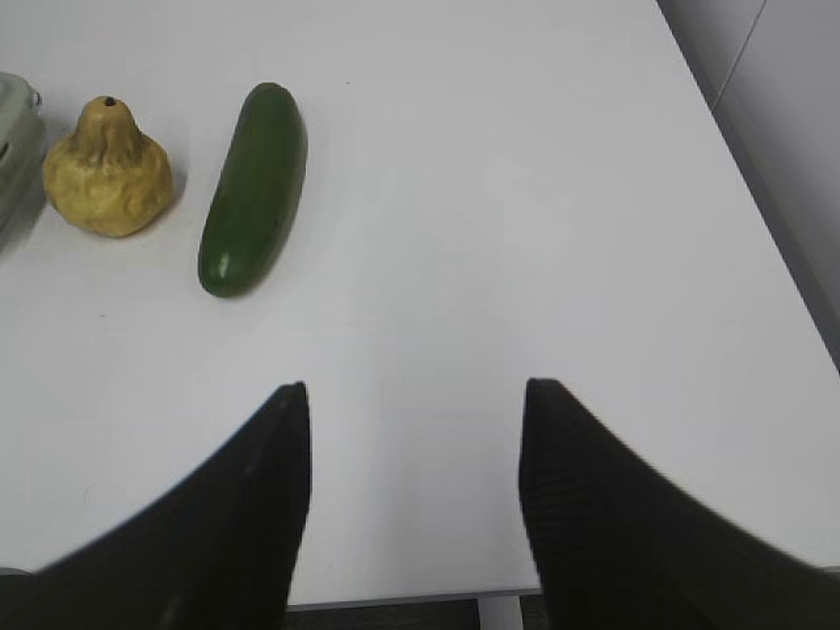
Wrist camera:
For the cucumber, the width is 5.3 cm.
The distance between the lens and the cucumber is 41.1 cm.
